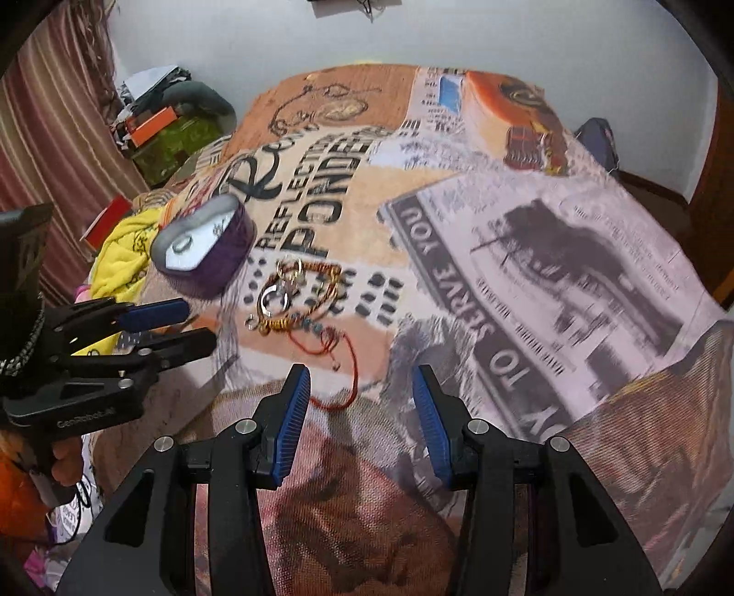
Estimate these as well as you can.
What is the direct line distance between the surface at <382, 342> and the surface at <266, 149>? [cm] 30.7 cm
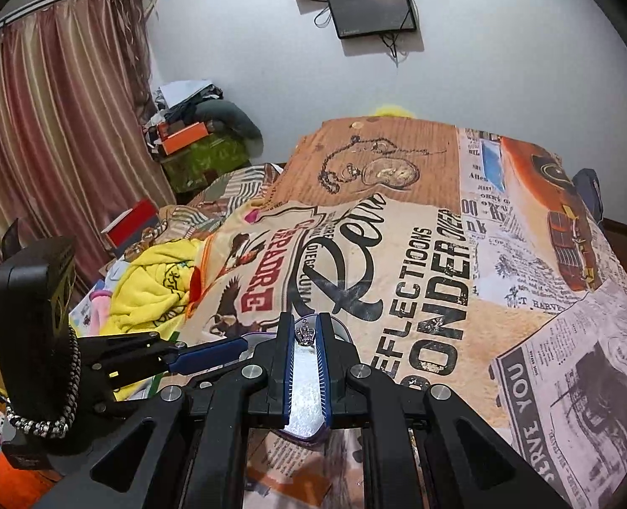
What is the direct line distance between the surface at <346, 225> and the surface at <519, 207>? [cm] 36.7 cm
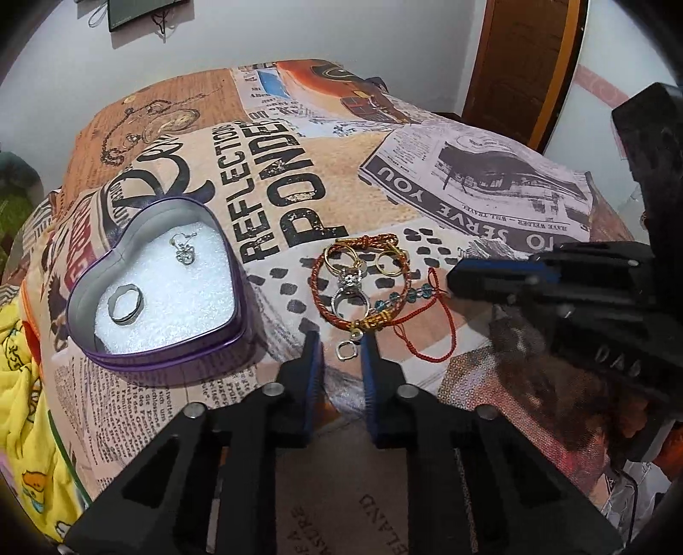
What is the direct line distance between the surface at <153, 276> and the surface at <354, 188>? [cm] 14.8 cm
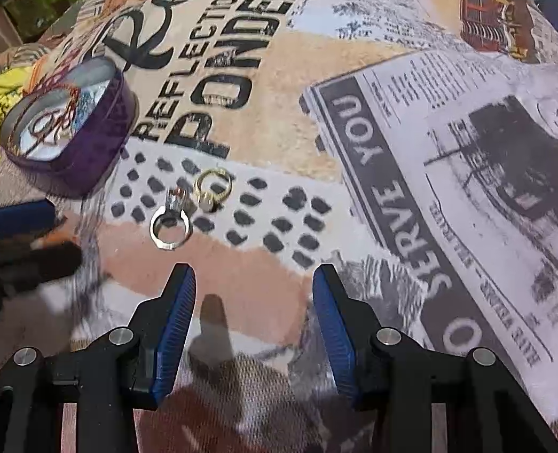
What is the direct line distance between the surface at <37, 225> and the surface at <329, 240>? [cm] 15.7 cm
